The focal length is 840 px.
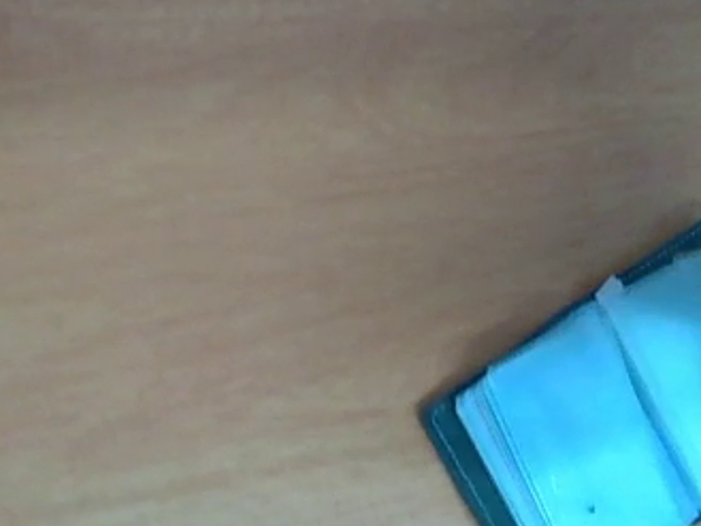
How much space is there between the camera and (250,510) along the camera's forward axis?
0.280 m

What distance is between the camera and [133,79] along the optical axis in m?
0.283

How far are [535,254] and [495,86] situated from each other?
0.220 ft

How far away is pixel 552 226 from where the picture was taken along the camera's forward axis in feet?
1.112

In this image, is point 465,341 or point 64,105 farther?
point 465,341

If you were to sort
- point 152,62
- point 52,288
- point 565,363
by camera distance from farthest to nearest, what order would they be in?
point 565,363
point 152,62
point 52,288

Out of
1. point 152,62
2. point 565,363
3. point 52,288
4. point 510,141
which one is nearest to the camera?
point 52,288

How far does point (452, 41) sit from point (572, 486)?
0.173 m

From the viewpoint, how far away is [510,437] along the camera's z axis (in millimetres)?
305

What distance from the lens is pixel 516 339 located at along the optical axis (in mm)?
327

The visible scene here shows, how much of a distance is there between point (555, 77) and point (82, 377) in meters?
0.218

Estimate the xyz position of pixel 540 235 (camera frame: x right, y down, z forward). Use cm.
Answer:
(7.3, -1.0, 33.6)

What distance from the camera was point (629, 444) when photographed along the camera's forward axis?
1.061 feet

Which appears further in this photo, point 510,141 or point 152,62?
point 510,141

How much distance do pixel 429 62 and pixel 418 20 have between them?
0.017 m

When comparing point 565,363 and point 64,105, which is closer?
point 64,105

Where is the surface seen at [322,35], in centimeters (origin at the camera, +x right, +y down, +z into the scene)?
(-1.1, -8.3, 31.1)

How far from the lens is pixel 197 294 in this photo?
0.282m

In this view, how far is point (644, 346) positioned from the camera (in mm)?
331

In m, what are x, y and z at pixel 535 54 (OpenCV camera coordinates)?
(0.072, -0.082, 0.345)

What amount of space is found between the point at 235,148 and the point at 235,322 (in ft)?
0.201

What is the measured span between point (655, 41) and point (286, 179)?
0.175 metres

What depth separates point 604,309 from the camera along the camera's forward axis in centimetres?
33.2
